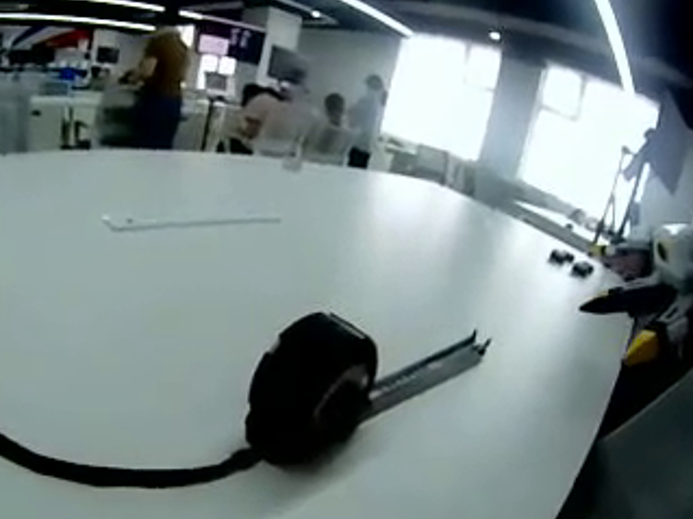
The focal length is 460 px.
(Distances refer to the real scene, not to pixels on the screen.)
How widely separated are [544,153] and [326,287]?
17.002ft

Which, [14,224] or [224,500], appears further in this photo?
[14,224]

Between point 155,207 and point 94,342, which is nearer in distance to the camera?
point 94,342

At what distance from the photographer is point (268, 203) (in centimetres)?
89.7

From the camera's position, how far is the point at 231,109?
3871mm

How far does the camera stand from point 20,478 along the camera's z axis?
0.180 m

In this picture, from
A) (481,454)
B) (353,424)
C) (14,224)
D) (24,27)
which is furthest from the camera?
(24,27)

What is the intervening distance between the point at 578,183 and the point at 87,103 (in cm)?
486.5

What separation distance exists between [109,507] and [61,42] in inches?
264.01

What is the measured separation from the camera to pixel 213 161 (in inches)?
47.18

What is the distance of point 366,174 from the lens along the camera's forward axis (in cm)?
173.8

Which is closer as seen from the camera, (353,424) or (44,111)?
(353,424)

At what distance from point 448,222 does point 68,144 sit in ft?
9.765

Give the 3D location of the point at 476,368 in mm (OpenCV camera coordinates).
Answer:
(145, 111, 480)

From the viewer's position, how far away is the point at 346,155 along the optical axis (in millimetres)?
4349

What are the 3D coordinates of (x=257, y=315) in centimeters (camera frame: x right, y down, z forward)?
(-8.7, 5.5, 43.9)

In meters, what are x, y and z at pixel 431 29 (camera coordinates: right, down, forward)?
(1.295, -3.123, 5.676)

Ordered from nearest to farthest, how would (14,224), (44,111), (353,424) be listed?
(353,424), (14,224), (44,111)

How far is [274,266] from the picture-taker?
0.580m

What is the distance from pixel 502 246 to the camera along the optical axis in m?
1.232

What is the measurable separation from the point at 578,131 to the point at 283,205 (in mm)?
4930

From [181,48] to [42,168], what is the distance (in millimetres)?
2502

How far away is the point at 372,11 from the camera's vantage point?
539.4 centimetres
